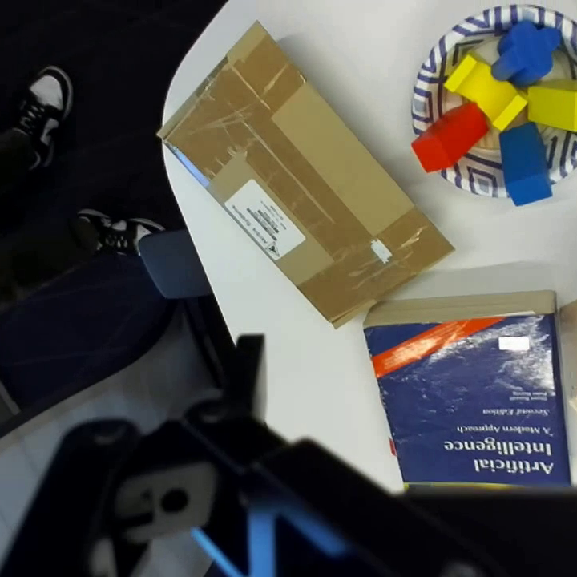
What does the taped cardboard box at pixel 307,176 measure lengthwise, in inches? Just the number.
10.1
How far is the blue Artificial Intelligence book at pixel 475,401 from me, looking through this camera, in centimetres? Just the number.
62.1
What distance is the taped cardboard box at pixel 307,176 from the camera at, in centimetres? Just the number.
52.8
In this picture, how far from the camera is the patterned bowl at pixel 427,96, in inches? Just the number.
19.2
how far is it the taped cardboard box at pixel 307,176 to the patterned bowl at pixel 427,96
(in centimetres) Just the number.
12.3
